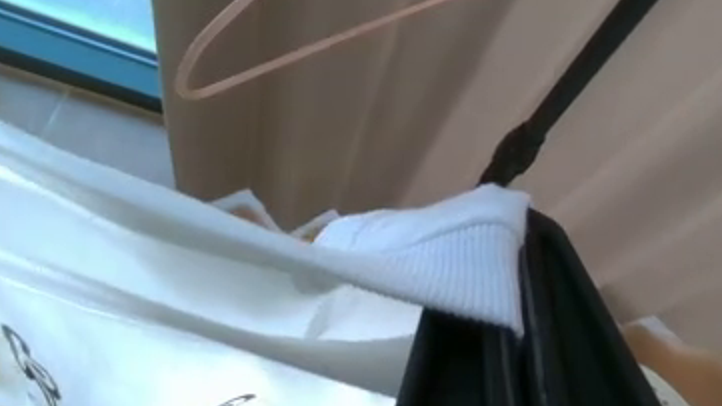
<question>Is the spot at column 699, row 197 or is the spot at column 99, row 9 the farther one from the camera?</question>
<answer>The spot at column 99, row 9</answer>
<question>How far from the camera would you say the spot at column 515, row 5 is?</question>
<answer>72.1 cm</answer>
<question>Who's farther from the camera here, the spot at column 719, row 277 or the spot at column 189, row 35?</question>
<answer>The spot at column 719, row 277</answer>
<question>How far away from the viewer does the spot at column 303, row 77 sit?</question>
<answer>91.7 cm</answer>
